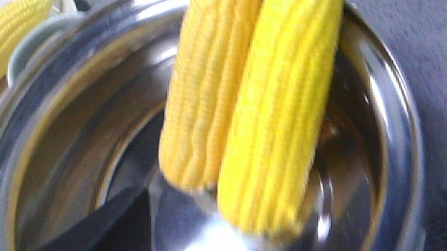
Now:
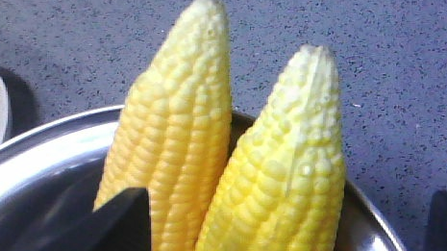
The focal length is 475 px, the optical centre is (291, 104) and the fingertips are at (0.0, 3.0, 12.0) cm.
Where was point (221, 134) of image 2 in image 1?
out of view
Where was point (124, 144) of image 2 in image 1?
out of view
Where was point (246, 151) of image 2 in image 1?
out of view
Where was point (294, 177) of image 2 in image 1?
out of view
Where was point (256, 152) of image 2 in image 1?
out of view
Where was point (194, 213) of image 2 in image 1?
[249, 24]
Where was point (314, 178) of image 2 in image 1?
out of view
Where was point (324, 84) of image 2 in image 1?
out of view
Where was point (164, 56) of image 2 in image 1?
out of view
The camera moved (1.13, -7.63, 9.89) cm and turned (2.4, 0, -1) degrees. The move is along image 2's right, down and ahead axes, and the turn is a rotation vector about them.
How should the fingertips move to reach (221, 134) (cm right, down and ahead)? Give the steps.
In image 1: out of view, so can't triangulate
Depth by eye ~ 17.3 cm
Right of the camera = (x - centre x) * depth / focal length = (221 - 291) * 17.3 / 475 = -2.5 cm
Down from the camera = (y - centre y) * depth / focal length = (134 - 104) * 17.3 / 475 = 1.1 cm
From the fingertips = (right, down, depth) - fingertips = (-2.5, 1.1, 17.3) - (0.0, 3.0, 12.0) = (-2.5, -1.9, 5.3) cm
Between the fingers? no
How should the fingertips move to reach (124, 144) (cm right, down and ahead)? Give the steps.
In image 1: out of view, so can't triangulate
Depth by eye ~ 17.1 cm
Right of the camera = (x - centre x) * depth / focal length = (124 - 291) * 17.1 / 475 = -6.0 cm
Down from the camera = (y - centre y) * depth / focal length = (144 - 104) * 17.1 / 475 = 1.4 cm
From the fingertips = (right, down, depth) - fingertips = (-6.0, 1.4, 17.1) - (0.0, 3.0, 12.0) = (-6.0, -1.6, 5.1) cm
Between the fingers? no
